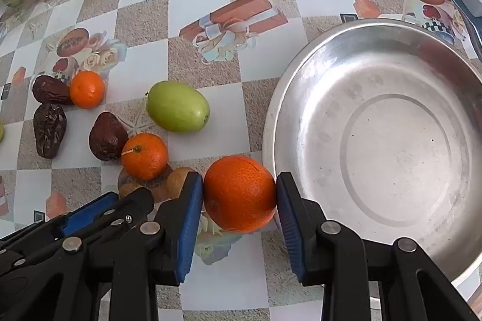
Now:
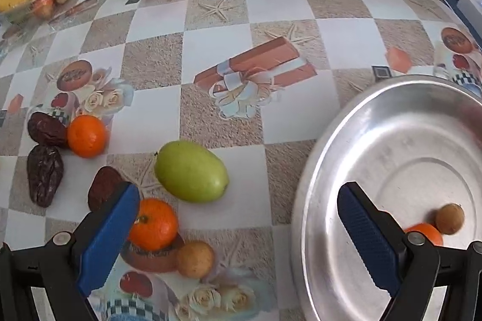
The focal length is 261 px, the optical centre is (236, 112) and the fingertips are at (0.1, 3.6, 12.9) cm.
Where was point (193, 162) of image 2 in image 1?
[178, 95]
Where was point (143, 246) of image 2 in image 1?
[137, 176]
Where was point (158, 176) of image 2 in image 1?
[149, 113]
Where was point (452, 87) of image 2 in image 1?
[416, 30]
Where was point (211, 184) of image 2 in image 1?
[194, 113]
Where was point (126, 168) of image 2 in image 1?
[123, 114]
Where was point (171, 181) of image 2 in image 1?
[160, 115]
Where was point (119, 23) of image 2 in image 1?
out of view
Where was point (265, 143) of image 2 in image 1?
[242, 81]
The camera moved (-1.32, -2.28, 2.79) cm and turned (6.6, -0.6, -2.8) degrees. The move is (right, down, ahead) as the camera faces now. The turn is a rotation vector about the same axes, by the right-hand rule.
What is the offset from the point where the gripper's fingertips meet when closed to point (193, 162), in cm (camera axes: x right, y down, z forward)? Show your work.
Match in image 1: (178, 95)
Lens distortion: small
Without the rotation = (178, 95) rotated by (-6.6, 0.6, 2.8) degrees = (181, 122)
Parallax in y = 122 - 162 = -40 px
Pixels from centre = 122 - 112 = 10 px
Depth = (focal length * move down - pixels from centre * move ahead) / parallax = (261 * (-2.28) - 10 * 2.79) / (-40) = (-595.08 - 27.9) / (-40) = -622.98 / (-40) = 15.6 cm
Right of the camera = (x - centre x) * depth / focal length = (193 - 236) * 15.6 / 261 = -2.6 cm
Down from the camera = (y - centre y) * depth / focal length = (162 - 112) * 15.6 / 261 = 3.0 cm
Offset = (right, down, depth) - fingertips = (-2.6, 3.0, 15.6) - (0.1, 3.6, 12.9) = (-2.7, -0.6, 2.7) cm
Would the fingertips close on that exact spot? no
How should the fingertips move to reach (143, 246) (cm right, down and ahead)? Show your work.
Match in image 1: (137, 176)
Lens distortion: too large to triangulate
Estimated depth ~ 13.9 cm
Right of the camera ~ -5.8 cm
Down from the camera ~ 8.3 cm
Offset = (right, down, depth) - fingertips = (-5.8, 8.3, 13.9) - (0.1, 3.6, 12.9) = (-5.9, 4.7, 1.0) cm
Would the fingertips close on that exact spot? no
